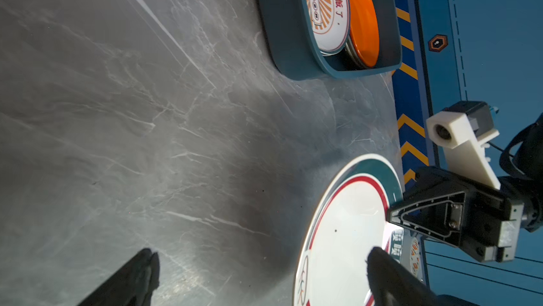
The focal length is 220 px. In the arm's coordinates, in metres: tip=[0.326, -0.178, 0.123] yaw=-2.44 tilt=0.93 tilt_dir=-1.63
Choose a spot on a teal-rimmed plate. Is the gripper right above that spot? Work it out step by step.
Teal-rimmed plate: at (345, 249)
Where the gripper would land: (165, 222)
Error right in the image: about 0.142 m
Error up in the image: about -0.031 m
Image right, in the arm's axes = (cos(yaw), sin(yaw)) = (cos(-2.44), sin(-2.44)) = (-0.764, -0.645)
Image up, in the arm's axes = (-sin(yaw), cos(yaw)) = (0.645, -0.764)
Move = error right * image right + error up * image up = 0.142 * (-0.764, -0.645) + (-0.031) * (0.645, -0.764) = (-0.128, -0.068) m
Goal = tip + move = (0.326, -0.178) + (-0.128, -0.068) = (0.198, -0.246) m
Length of the move = sqrt((-0.128)^2 + (-0.068)^2) = 0.145 m
Lined up (within 0.02 m)? 0.145 >= 0.02, so no
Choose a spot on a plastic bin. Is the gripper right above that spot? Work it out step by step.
Plastic bin: at (282, 14)
Where the gripper would land: (165, 222)
Error right in the image: about 0.092 m
Error up in the image: about 0.194 m
Image right, in the arm's axes = (cos(yaw), sin(yaw)) = (cos(-2.44), sin(-2.44)) = (-0.764, -0.645)
Image up, in the arm's axes = (-sin(yaw), cos(yaw)) = (0.645, -0.764)
Move = error right * image right + error up * image up = 0.092 * (-0.764, -0.645) + 0.194 * (0.645, -0.764) = (0.055, -0.208) m
Goal = tip + move = (0.326, -0.178) + (0.055, -0.208) = (0.381, -0.386) m
Length of the move = sqrt(0.055^2 + (-0.208)^2) = 0.215 m
Lined up (within 0.02 m)? 0.215 >= 0.02, so no
